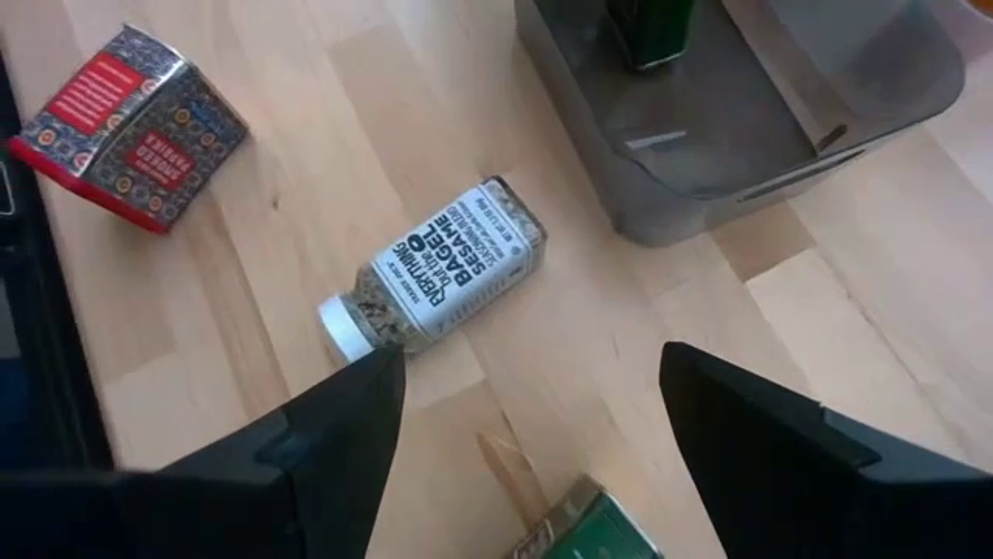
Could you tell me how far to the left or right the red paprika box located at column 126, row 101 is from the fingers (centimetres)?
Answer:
left by 18.0 cm
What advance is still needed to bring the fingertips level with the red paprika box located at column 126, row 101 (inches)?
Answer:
about 5.9 in
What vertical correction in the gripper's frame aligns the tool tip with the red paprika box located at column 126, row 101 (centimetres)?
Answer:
up by 5.3 cm
